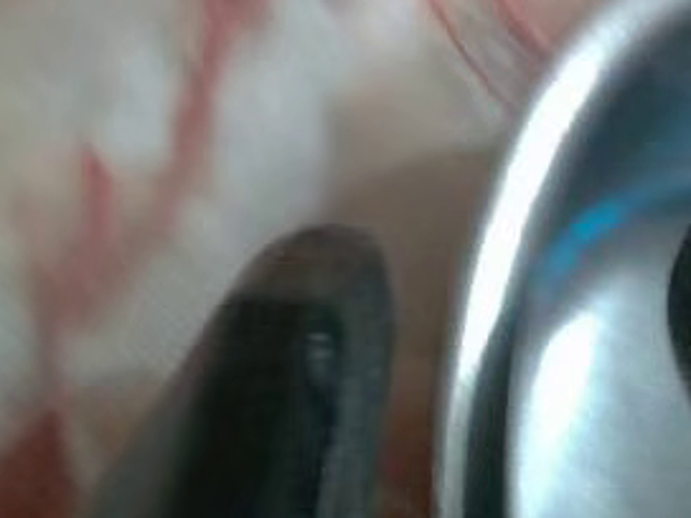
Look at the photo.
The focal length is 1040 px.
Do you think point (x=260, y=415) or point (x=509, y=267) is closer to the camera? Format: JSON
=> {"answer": "point (x=260, y=415)"}
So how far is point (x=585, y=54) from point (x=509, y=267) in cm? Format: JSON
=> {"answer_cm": 2.8}
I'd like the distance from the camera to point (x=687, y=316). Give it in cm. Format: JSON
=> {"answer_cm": 9.7}
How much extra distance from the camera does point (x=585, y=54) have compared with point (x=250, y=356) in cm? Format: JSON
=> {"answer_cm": 3.7}
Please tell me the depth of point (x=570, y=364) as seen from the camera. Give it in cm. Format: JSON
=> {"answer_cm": 14.8}
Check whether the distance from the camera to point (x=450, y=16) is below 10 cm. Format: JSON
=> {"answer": false}
